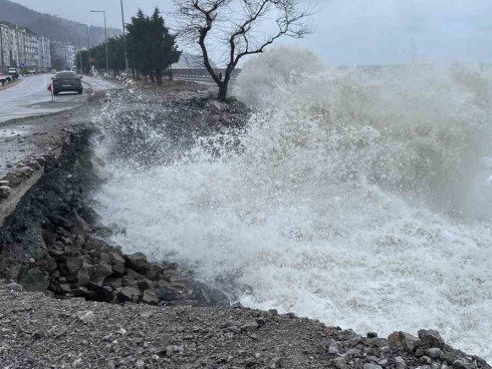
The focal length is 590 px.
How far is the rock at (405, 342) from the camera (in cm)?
421.1
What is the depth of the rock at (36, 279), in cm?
599.6
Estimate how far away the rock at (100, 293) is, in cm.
573.8
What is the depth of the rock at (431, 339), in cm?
414.8
